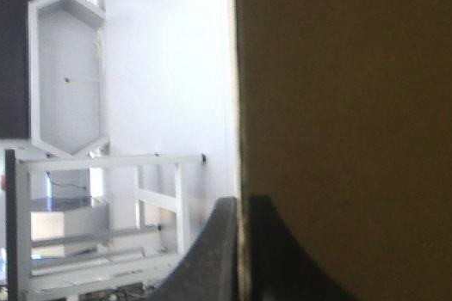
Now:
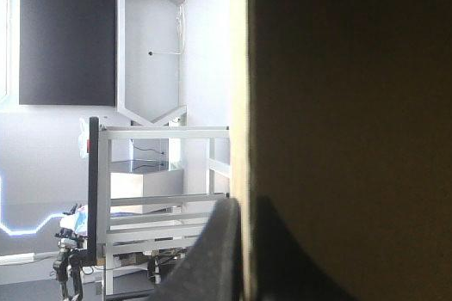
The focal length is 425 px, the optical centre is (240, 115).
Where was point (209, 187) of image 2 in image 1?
[139, 220]
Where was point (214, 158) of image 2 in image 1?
[144, 188]
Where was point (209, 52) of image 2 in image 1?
[133, 77]
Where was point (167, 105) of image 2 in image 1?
[87, 135]
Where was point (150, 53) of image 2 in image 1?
[66, 80]
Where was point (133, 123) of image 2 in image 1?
[49, 156]
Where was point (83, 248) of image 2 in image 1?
[1, 299]
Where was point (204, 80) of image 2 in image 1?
[128, 106]
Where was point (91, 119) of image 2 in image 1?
[7, 151]
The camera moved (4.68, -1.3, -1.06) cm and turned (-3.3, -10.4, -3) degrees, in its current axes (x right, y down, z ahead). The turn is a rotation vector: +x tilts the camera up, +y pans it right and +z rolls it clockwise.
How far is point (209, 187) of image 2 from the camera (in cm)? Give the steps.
Same point in image 1: (139, 220)
Lens distortion: small
With the camera's turn undone = (139, 220) rotated by (3.3, 10.4, 3) degrees = (214, 189)
Parallax in x = 214 − 209 = 5 px, too small to triangulate
Depth by eye ≈ 355.7 cm
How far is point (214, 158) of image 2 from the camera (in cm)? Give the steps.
Same point in image 1: (144, 188)
Lens distortion: small
With the camera's turn undone = (144, 188) rotated by (3.3, 10.4, 3) degrees = (220, 159)
Parallax in x = 220 − 214 = 6 px, too small to triangulate
Depth by eye ≈ 351.4 cm
